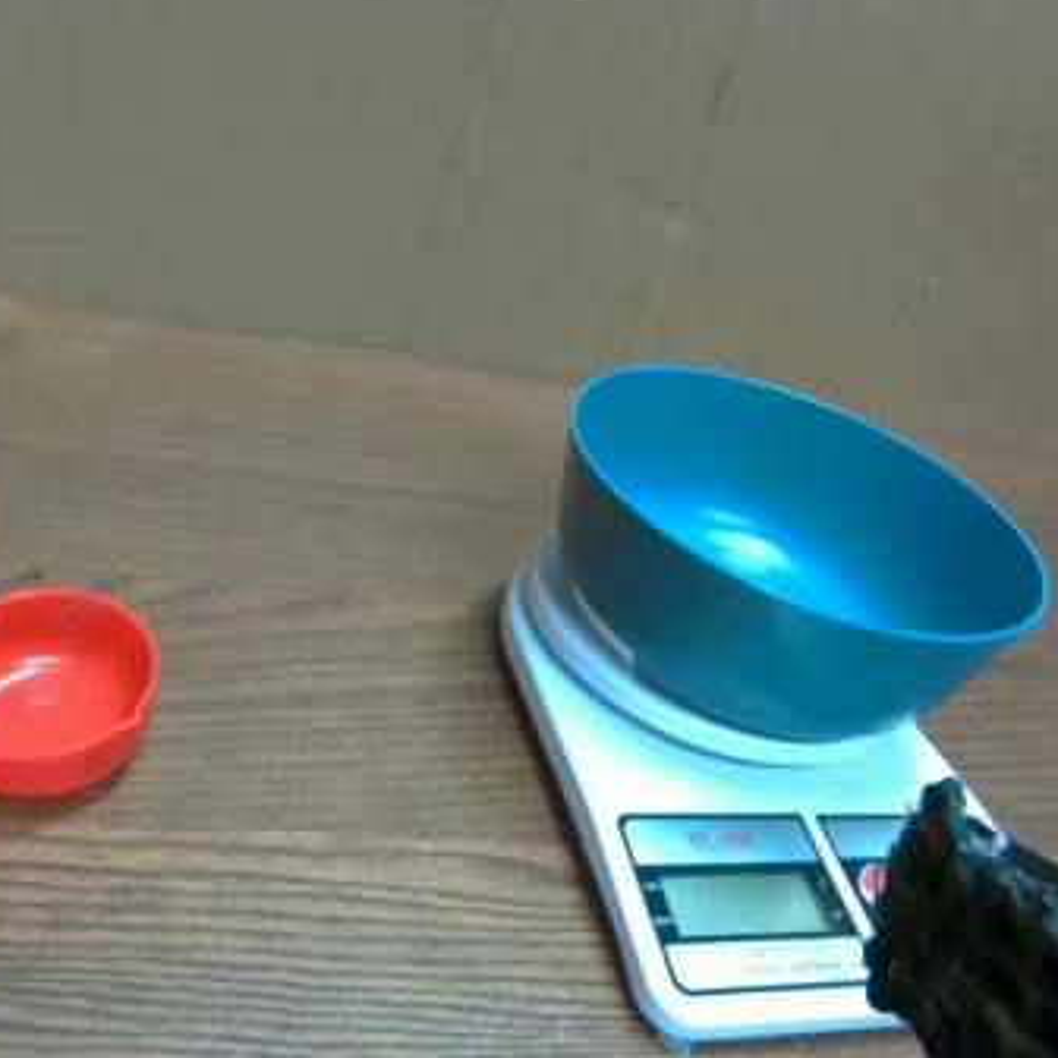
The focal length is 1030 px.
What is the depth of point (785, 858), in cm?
31.4
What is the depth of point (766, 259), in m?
0.645
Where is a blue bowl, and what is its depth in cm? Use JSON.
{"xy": [807, 574], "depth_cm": 42.4}
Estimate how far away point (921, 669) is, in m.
0.296
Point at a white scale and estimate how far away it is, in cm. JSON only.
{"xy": [738, 823], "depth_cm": 32.0}
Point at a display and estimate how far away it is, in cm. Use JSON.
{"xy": [722, 902], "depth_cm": 29.6}
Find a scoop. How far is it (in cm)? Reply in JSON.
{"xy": [45, 662], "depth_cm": 31.5}
